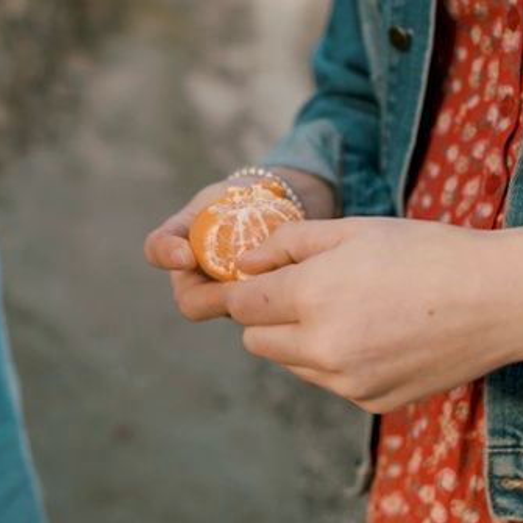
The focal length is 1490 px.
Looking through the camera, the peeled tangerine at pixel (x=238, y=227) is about 65 cm away.
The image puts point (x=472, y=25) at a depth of 67 cm.
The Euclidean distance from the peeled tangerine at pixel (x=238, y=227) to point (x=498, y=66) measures 14 cm.
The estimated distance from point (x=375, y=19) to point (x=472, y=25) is 8 cm.
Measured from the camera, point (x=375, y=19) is 74 cm away.
